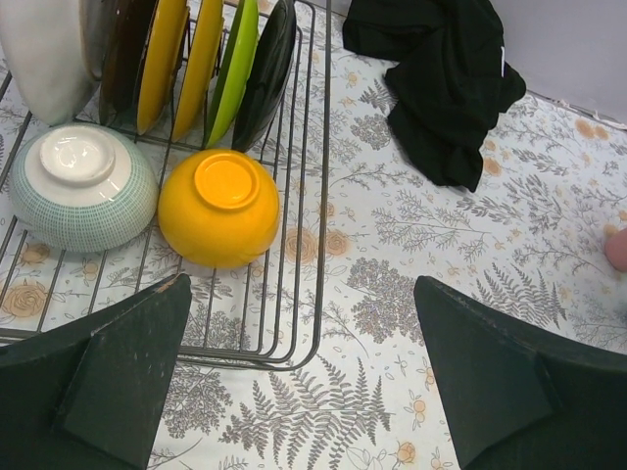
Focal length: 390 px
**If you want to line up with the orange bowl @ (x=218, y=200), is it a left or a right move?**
From what I can see, left.

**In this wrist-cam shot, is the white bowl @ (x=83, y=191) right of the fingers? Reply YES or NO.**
NO.

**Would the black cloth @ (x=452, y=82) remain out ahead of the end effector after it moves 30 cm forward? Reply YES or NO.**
YES.

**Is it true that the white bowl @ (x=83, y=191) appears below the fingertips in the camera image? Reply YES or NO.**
NO.

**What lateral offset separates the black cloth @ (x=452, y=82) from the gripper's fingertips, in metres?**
Approximately 0.185 m right.

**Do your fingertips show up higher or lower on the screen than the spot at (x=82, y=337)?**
In the photo, the fingertips appear higher than the spot at (x=82, y=337).

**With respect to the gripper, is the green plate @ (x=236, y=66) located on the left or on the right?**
My answer: left.

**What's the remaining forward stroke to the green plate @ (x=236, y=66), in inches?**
8.2 in or so.

